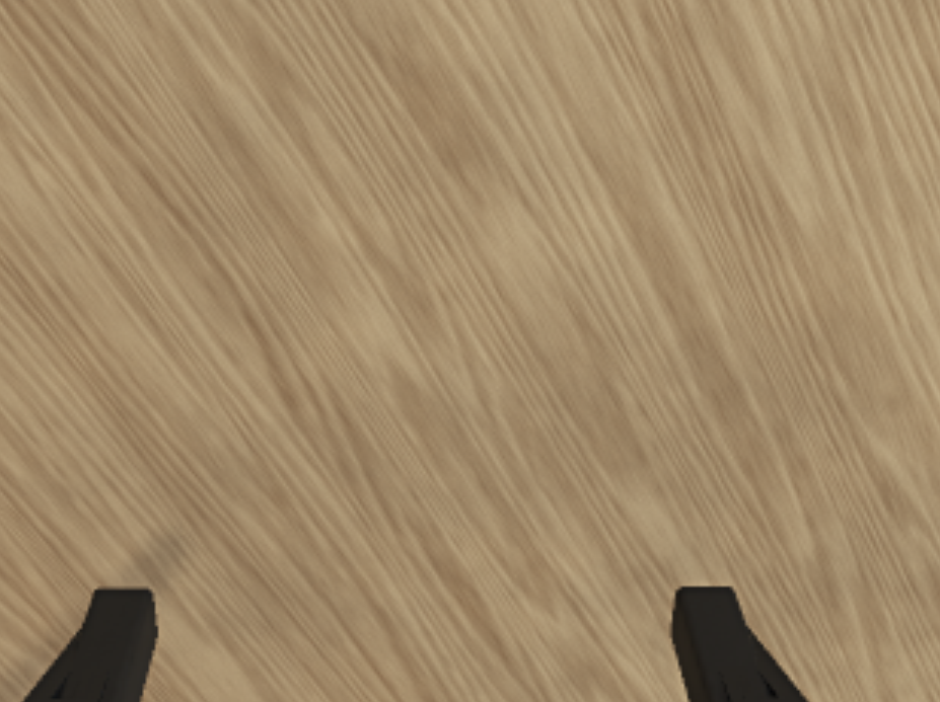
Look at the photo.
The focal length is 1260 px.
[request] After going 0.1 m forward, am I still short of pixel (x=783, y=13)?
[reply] Yep.
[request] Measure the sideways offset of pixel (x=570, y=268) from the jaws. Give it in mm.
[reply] Right: 39 mm.
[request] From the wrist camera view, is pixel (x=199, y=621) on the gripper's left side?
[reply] Yep.
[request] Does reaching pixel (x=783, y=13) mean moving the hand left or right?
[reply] Right.
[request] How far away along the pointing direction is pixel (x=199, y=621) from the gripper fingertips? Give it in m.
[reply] Approx. 0.164 m.
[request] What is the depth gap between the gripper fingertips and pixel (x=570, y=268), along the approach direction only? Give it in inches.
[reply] Approx. 6.5 in.
